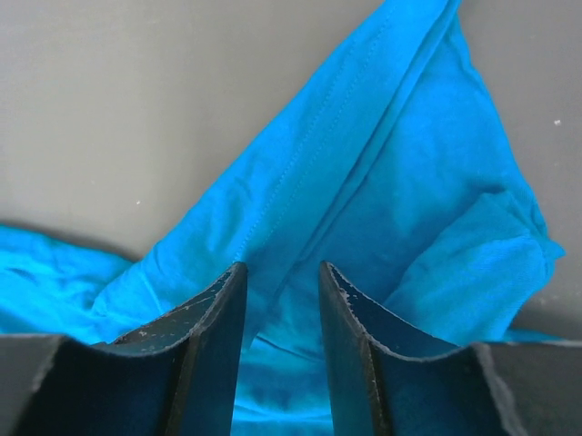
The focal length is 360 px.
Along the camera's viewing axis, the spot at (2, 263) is 19.6cm out.
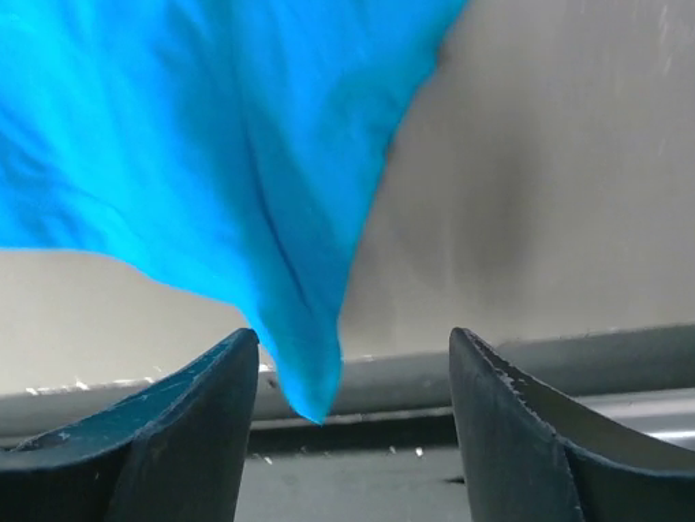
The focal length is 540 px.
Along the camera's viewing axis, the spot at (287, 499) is 21.8cm out.
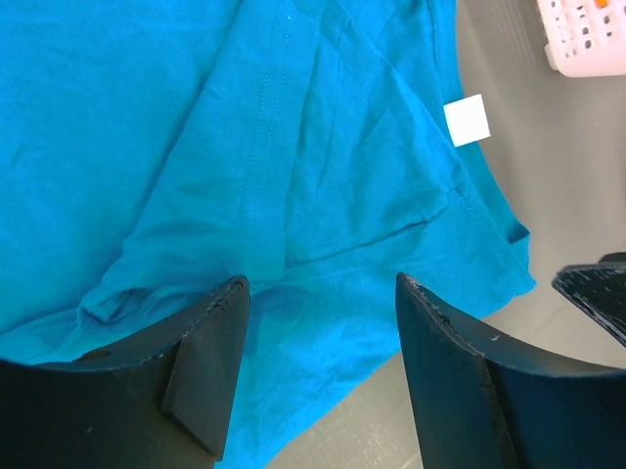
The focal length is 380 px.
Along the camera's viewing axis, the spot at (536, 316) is 27.6cm out.
